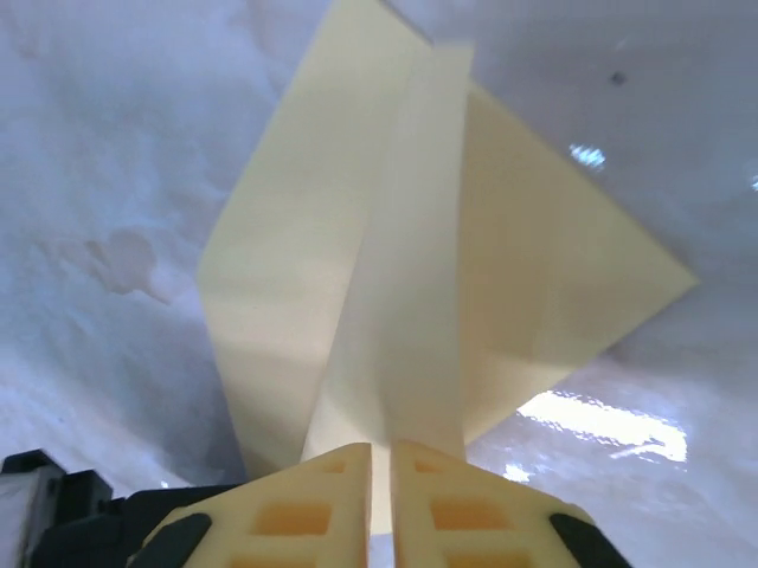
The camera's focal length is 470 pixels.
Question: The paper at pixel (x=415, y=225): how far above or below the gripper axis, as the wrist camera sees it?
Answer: The paper at pixel (x=415, y=225) is 0.038 metres up.

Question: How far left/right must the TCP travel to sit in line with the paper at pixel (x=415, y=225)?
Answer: 0.008 metres right, approximately.

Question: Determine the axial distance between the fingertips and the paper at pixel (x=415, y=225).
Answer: Estimated 0.037 metres.

